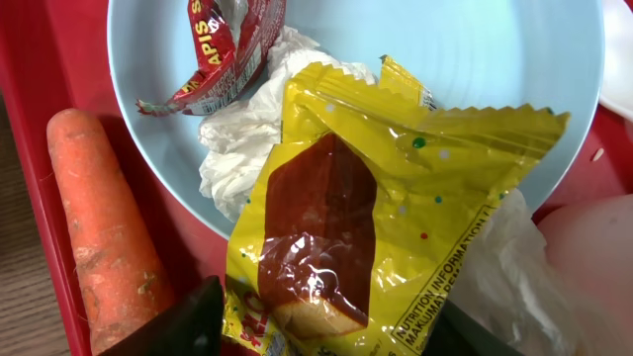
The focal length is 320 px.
Operator: To close the horizontal gap between the orange carrot and the gripper by moving only the orange carrot, should it be shifted right or left?
Robot: right
Operator: If the red wrapper slid into the orange carrot, which way would the orange carrot get knocked from the camera's view, right or left?
Robot: left
Operator: With image rows numbered from the top starting at zero, is the row number of the red wrapper larger than that of the orange carrot?
Robot: no
